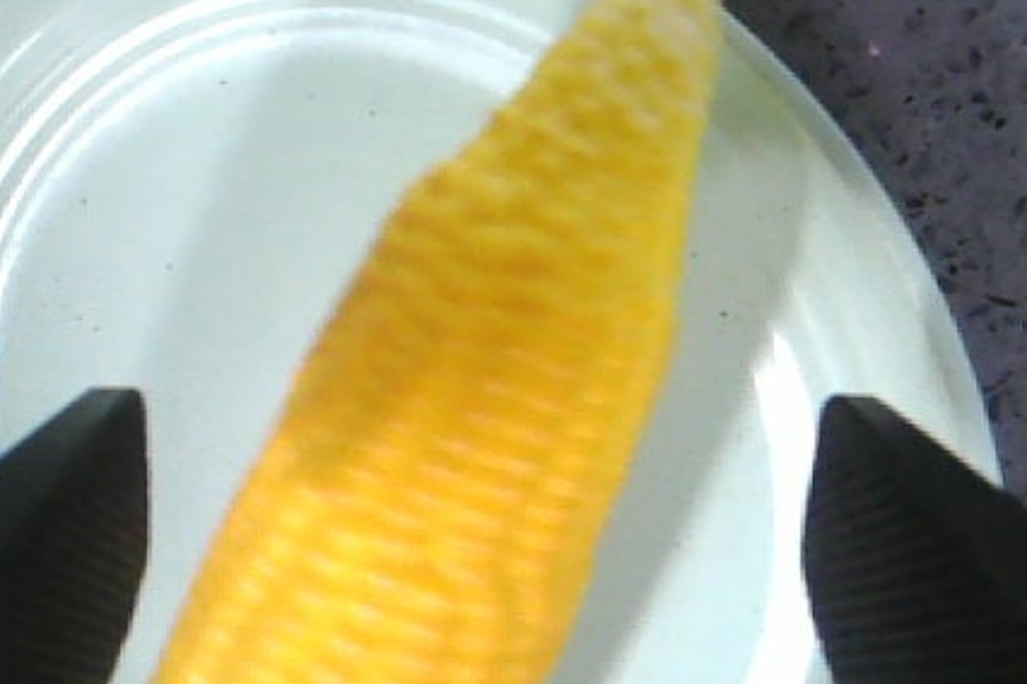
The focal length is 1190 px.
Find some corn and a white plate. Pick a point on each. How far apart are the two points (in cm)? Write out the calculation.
Corn: at (382, 605), depth ≈ 13.0 cm
White plate: at (114, 160), depth ≈ 19.3 cm
Difference across the image ≈ 6.9 cm
Depth difference = 19.3 - 13.0 = 6.3 cm
Total distance = √(difference across the image² + depth difference²) = √(6.9² + 6.3²) = 9.3 cm
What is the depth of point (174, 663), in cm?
14.3
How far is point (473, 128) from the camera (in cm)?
17.2
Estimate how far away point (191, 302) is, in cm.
19.2
